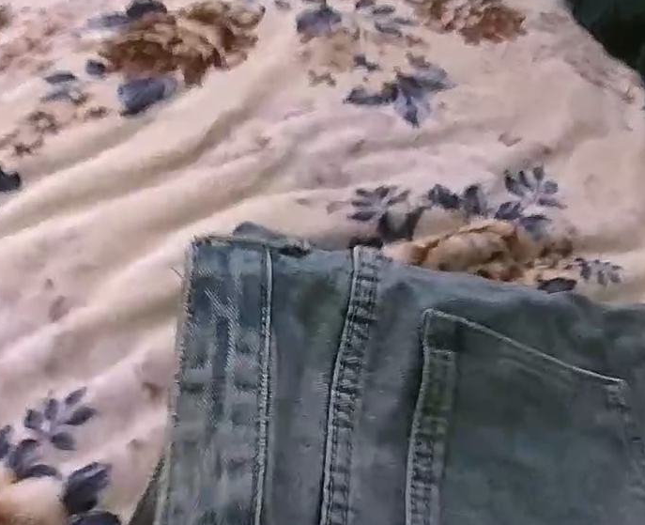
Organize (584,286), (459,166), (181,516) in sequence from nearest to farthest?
(181,516) → (584,286) → (459,166)

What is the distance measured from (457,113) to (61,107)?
330 millimetres

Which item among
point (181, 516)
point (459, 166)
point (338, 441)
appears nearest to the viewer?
point (181, 516)

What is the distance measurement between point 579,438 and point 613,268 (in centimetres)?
18.3

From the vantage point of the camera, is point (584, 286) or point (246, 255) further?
point (584, 286)

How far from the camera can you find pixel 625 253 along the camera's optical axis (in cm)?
39.5

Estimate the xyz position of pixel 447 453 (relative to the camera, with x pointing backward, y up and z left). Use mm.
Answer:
(-231, -77, -54)

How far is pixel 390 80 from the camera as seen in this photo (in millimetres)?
497

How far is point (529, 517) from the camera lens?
22.1cm

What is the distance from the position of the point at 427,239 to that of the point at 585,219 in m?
0.135

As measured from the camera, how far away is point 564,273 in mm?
373

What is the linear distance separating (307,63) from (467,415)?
36.8 cm

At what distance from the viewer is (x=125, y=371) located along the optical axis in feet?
0.975

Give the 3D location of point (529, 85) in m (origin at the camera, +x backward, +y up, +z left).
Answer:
(-0.518, 0.178, -0.196)

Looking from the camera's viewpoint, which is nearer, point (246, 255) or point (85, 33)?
point (246, 255)

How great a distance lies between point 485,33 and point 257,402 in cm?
51.8

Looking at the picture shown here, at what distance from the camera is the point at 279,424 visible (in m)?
0.211

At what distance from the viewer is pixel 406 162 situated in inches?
16.72

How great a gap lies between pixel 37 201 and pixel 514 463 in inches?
13.68

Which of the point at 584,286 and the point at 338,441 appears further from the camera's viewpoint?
the point at 584,286

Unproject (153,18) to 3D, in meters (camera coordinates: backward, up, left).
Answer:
(-0.565, 0.269, 0.166)

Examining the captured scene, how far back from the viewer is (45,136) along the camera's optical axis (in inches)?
16.89

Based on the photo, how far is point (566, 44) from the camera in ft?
1.942
